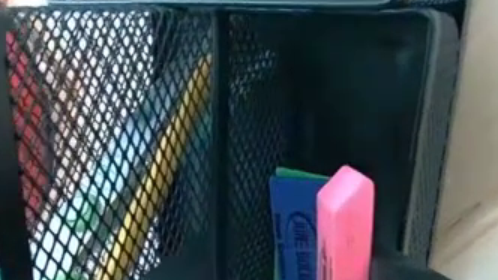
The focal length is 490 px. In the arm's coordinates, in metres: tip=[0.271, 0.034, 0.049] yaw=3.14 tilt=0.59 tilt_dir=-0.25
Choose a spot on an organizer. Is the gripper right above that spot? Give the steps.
Organizer: at (296, 78)
Spot straight below the gripper: (362, 201)
Error right in the picture ≈ -0.023 m
Error up in the picture ≈ 0.038 m
Picture right, in the arm's axes = (cos(yaw), sin(yaw)) = (cos(3.14), sin(3.14)) = (-1.000, 0.002)
Picture up, in the arm's axes = (-sin(yaw), cos(yaw)) = (-0.002, -1.000)
Move = error right × picture right + error up × picture up = -0.023 × (-1.000, 0.002) + 0.038 × (-0.002, -1.000) = (0.023, -0.038) m
Target = tip + move = (0.271, 0.034) + (0.023, -0.038) = (0.294, -0.004) m
Length of the move = √(0.023² + (-0.038)²) = 0.044 m
Lined up (within 0.02 m)? 0.044 ≥ 0.02, so no
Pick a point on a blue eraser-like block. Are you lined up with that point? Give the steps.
Blue eraser-like block: at (291, 189)
Spot straight below the gripper: (362, 201)
Error right in the picture ≈ -0.019 m
Error up in the picture ≈ 0.004 m
Picture right, in the arm's axes = (cos(yaw), sin(yaw)) = (cos(3.14), sin(3.14)) = (-1.000, 0.002)
Picture up, in the arm's axes = (-sin(yaw), cos(yaw)) = (-0.002, -1.000)
Move = error right × picture right + error up × picture up = -0.019 × (-1.000, 0.002) + 0.004 × (-0.002, -1.000) = (0.019, -0.004) m
Target = tip + move = (0.271, 0.034) + (0.019, -0.004) = (0.290, 0.030) m
Length of the move = √(0.019² + (-0.004)²) = 0.019 m
Lined up (within 0.02 m)? 0.019 < 0.02, so yes
